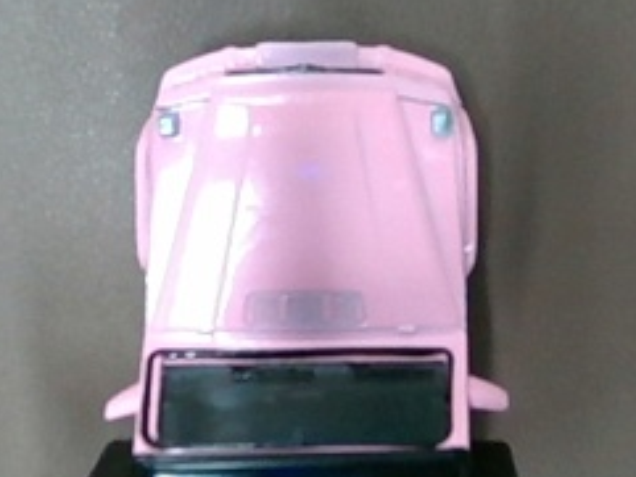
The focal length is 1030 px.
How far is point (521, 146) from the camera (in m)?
0.175
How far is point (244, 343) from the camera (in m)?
0.134
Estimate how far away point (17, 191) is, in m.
0.174
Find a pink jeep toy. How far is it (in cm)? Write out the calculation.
Pixel: (304, 167)
Edge pixels: (299, 42), (306, 448)
Size in the image = √((306 - 299)² + (448 - 42)²) = 406 px
Physical size ≈ 5.7 cm
Depth = focal length × physical size / size in the image = 1030 × 5.7 / 406 = 14.5 cm
